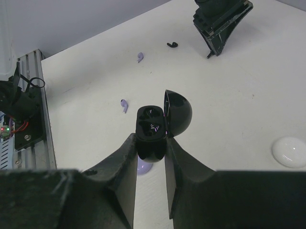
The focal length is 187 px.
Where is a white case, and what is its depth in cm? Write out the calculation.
Location: (289, 152)
Opposite edges: (288, 137), (288, 167)
Span in pixels = 167 - 137 = 30 px
Actual span ≈ 4.8 cm
Depth = focal length * actual span / span in pixels = 187 * 4.8 / 30 = 29.9 cm
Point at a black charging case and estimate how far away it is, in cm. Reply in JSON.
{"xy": [152, 124], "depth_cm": 13.5}
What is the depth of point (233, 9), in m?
0.352
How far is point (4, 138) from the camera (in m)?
0.445
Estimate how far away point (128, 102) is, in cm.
42.4
